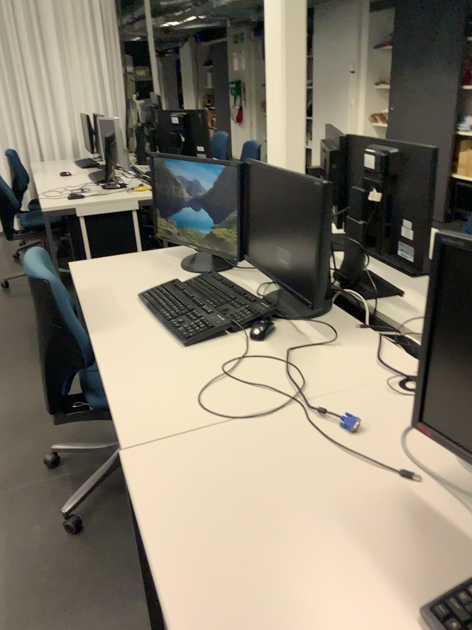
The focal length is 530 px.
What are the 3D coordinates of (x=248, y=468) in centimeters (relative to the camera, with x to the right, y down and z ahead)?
(3, 31, 105)

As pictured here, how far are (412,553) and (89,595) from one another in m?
1.18

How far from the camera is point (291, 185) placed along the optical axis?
5.07ft

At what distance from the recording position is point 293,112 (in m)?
3.36

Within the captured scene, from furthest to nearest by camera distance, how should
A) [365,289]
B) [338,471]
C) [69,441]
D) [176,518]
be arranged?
[69,441]
[365,289]
[338,471]
[176,518]

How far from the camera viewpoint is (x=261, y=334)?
1571 mm

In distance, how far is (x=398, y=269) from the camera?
193cm

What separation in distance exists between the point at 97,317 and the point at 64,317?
0.39 feet

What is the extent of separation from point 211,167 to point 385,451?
4.38ft

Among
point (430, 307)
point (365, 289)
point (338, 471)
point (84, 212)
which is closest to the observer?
point (430, 307)

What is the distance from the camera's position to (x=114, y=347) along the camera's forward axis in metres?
1.55

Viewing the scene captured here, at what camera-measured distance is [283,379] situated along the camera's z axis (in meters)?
1.35

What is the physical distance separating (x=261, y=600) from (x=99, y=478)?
1.39 metres

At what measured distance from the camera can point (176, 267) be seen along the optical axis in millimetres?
2153

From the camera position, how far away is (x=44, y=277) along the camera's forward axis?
1.76 meters

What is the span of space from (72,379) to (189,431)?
87cm

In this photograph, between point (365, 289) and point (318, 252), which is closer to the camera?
point (318, 252)

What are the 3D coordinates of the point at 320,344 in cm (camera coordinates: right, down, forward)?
(24, 8, 151)

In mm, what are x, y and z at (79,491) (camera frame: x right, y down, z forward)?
(-591, 665, 2000)

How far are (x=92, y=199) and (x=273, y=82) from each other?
1.43m

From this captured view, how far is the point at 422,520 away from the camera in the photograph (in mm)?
915

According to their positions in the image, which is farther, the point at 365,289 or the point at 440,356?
the point at 365,289

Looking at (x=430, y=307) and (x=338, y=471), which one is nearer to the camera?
(x=430, y=307)
